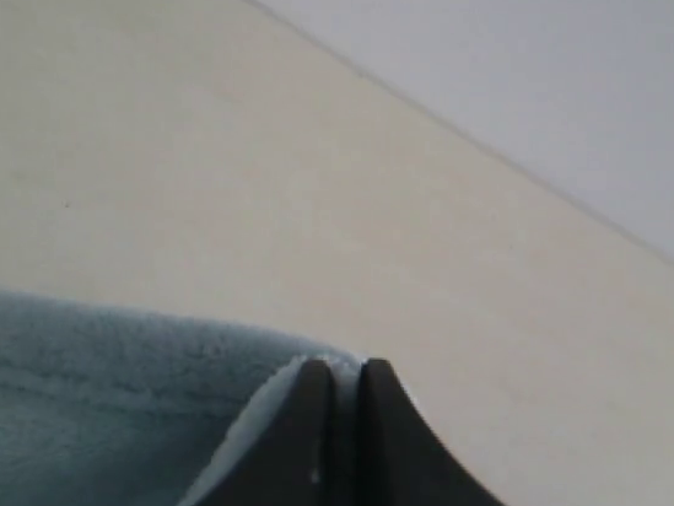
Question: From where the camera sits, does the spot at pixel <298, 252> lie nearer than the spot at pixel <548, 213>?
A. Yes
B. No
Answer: A

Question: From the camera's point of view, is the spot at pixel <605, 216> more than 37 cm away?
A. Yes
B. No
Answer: A

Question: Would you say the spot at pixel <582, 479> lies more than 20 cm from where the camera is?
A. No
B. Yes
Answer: B

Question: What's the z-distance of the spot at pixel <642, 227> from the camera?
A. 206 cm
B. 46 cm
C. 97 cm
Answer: B

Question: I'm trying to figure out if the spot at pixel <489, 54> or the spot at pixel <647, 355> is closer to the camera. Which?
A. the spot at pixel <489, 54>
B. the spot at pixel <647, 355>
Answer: A

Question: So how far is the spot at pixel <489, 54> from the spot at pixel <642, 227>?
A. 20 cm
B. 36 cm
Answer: A

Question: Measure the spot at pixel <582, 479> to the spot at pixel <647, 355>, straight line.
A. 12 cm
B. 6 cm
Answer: A

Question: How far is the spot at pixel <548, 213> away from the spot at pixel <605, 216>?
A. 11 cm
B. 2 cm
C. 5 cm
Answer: C

